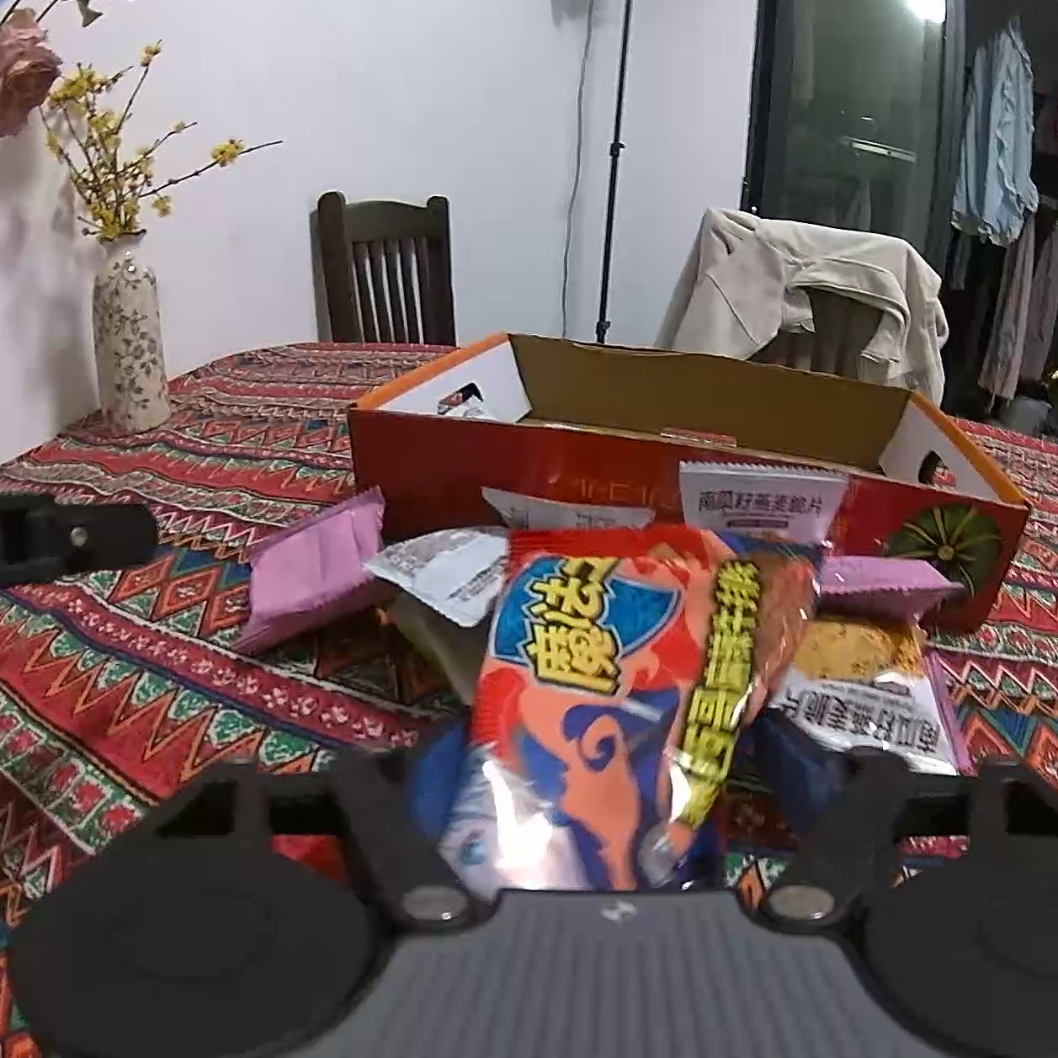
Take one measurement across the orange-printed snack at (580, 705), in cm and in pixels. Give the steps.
Real span ≈ 5.4 cm
Endpoints: (478, 683), (736, 740)
Span in the image = √((736 − 478)² + (740 − 683)²) = 264 px
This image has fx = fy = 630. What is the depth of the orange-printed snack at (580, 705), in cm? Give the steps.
Depth = focal length × real span / span in the image = 630 × 5.4 / 264 = 12.9 cm
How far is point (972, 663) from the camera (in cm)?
25.0
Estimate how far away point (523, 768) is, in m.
0.11
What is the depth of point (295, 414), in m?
0.48
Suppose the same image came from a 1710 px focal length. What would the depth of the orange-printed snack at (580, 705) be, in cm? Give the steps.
Depth = focal length × real span / span in the image = 1710 × 5.4 / 264 = 35.0 cm
